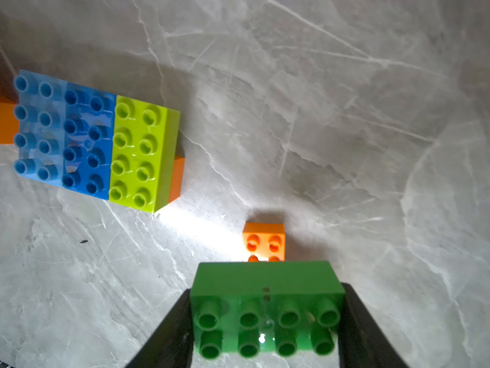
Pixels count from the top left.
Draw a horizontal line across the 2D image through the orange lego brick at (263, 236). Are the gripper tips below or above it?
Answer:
below
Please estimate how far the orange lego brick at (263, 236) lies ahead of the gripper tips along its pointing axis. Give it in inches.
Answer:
2.3
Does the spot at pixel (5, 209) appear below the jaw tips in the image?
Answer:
no
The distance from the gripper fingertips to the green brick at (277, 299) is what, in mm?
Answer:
17
